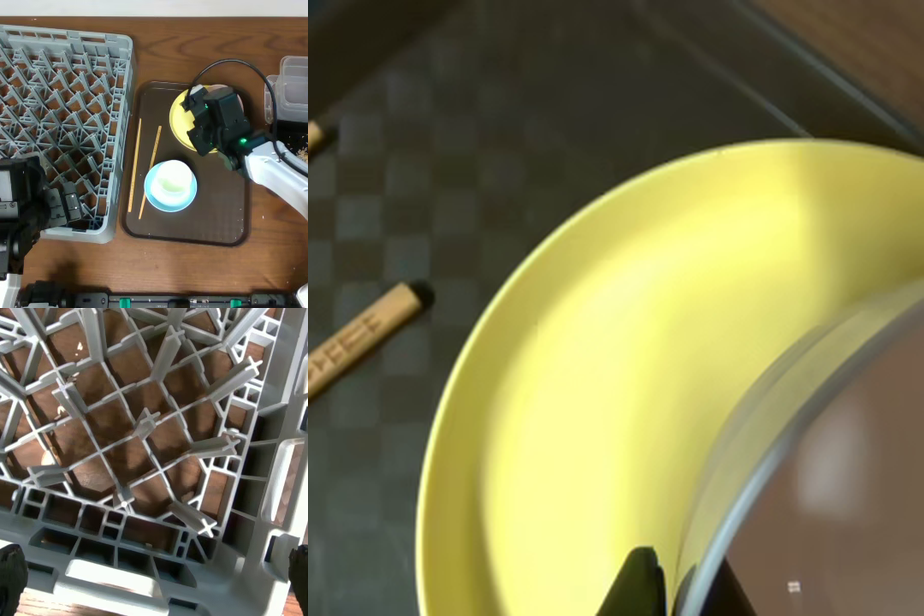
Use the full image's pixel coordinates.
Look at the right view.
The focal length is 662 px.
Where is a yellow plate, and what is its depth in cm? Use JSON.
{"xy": [597, 387], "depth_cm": 16.3}
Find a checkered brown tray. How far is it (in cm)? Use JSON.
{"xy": [457, 122], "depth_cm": 18.6}
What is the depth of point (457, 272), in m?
0.17
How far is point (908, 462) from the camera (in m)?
0.12
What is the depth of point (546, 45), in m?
0.20
